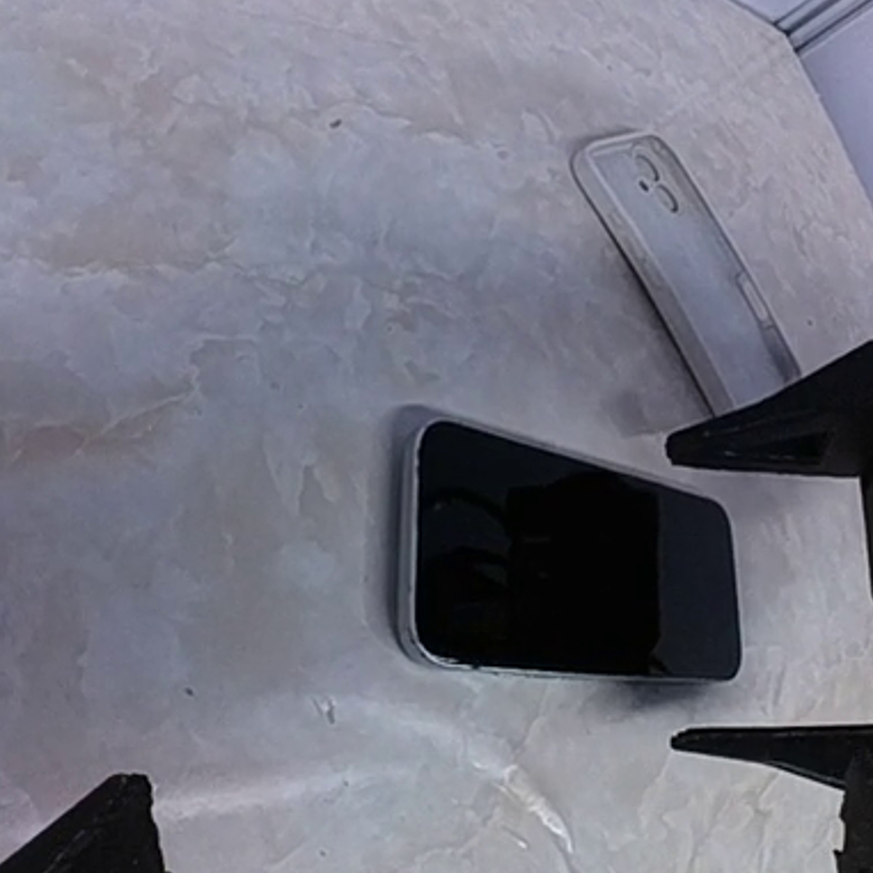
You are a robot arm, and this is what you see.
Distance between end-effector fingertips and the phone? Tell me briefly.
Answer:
Something like 15.0 centimeters.
